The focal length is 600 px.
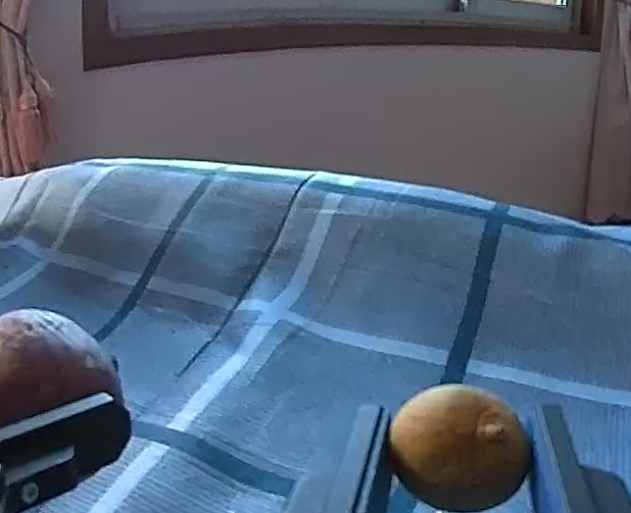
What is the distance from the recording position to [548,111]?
2000 mm

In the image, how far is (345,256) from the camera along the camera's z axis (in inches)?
14.01

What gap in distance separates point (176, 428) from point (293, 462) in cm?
5.7

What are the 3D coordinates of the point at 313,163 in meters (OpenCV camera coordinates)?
(-0.010, -0.234, 1.514)

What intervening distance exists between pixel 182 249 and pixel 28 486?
281mm

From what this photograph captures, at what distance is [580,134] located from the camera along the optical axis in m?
2.156

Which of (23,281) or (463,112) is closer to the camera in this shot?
(23,281)

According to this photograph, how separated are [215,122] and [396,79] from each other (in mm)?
543

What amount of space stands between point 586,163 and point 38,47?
2.040 meters

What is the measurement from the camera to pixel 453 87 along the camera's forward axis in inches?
67.40

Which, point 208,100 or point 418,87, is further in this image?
point 418,87

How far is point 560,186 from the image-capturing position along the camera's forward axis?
2190mm

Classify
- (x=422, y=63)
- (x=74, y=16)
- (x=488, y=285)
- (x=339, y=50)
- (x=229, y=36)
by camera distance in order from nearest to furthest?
(x=488, y=285)
(x=74, y=16)
(x=229, y=36)
(x=339, y=50)
(x=422, y=63)

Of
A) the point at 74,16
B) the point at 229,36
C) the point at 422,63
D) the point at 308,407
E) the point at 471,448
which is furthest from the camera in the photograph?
the point at 422,63

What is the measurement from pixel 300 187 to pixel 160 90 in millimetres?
943

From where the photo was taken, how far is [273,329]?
32.3 cm

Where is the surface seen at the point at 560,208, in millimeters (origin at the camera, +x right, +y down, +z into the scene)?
(962, -195, 2225)

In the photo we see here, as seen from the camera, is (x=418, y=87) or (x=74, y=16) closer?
(x=74, y=16)

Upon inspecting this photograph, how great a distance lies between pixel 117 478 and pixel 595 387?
0.227 meters

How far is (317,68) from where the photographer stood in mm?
1433

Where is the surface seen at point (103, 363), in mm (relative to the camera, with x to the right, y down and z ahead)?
(-60, 29, 159)

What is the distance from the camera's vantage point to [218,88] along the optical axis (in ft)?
4.291

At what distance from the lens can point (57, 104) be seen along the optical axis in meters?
1.106
